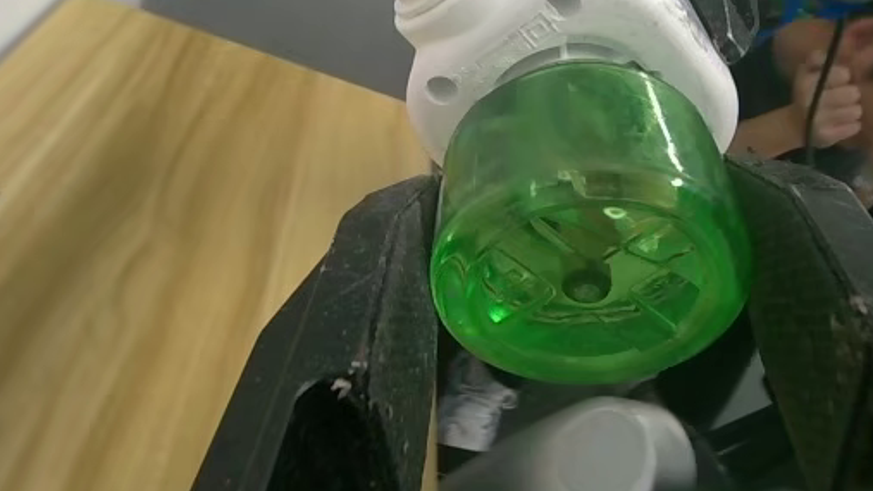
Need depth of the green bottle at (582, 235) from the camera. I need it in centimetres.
About 8.4cm.

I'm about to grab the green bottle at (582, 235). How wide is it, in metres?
About 0.039m.

